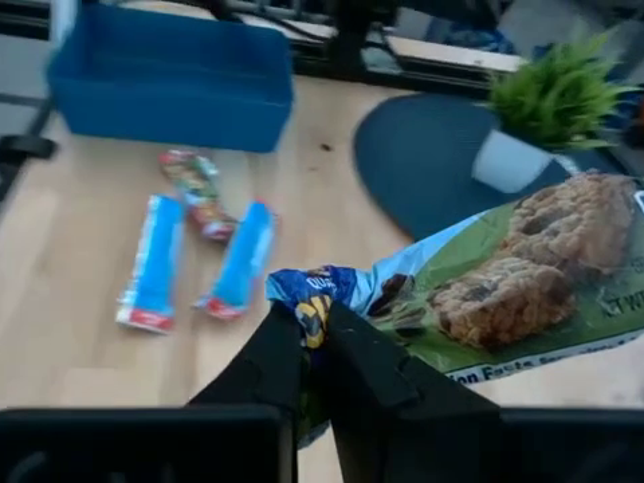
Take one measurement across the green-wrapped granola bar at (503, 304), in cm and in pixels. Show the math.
Actual size ≈ 4.1 cm
Opposite edges: (476, 216), (524, 368)
Apparent size = √((524 - 476)² + (368 - 216)²) = 159 px
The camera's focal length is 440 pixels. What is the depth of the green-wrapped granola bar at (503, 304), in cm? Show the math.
Depth = focal length · actual size / apparent size = 440 · 4.1 / 159 = 11.3 cm
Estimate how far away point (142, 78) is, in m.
0.556
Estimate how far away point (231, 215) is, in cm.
42.7
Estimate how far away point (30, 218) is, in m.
0.389
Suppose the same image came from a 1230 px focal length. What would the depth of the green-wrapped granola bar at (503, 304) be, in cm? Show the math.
Depth = focal length · actual size / apparent size = 1230 · 4.1 / 159 = 31.7 cm
